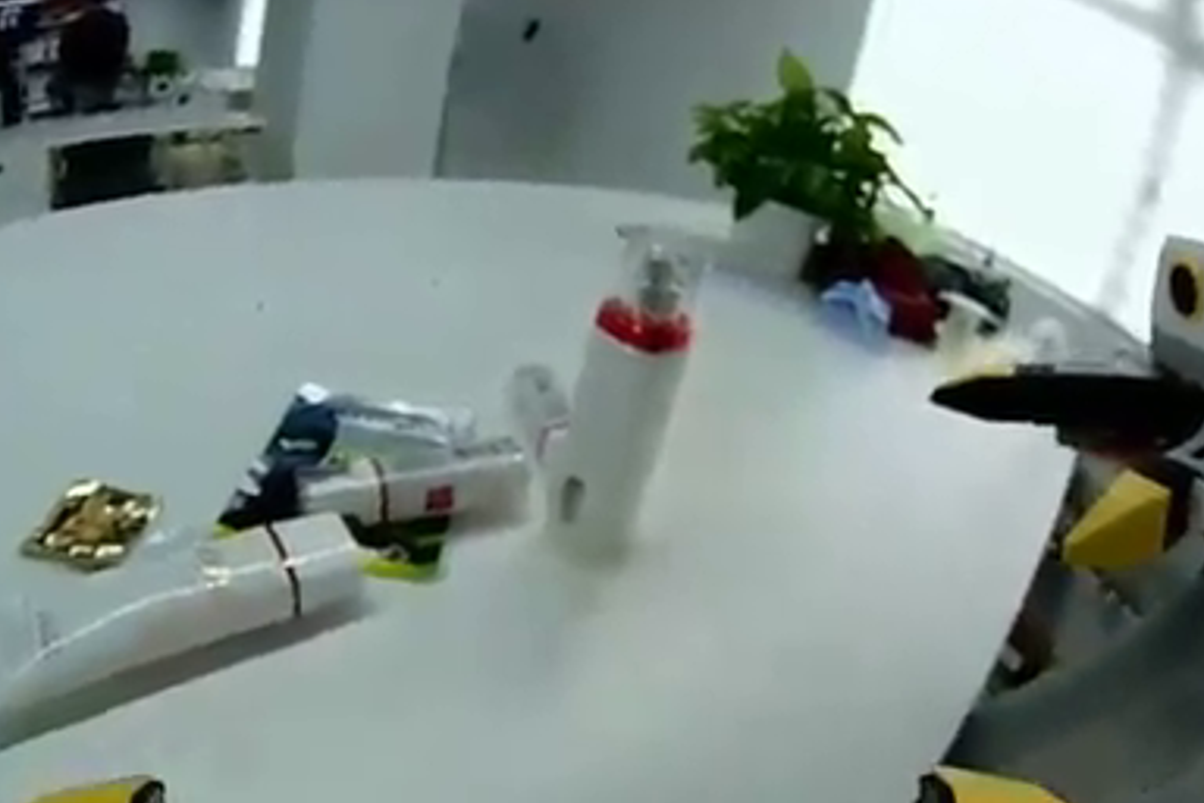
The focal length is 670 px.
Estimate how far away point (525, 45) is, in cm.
272.6
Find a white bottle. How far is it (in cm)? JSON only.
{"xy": [634, 359], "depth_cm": 28.4}
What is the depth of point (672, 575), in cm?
35.0
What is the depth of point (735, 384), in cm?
58.5
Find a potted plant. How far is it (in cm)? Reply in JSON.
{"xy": [804, 167], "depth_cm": 83.5}
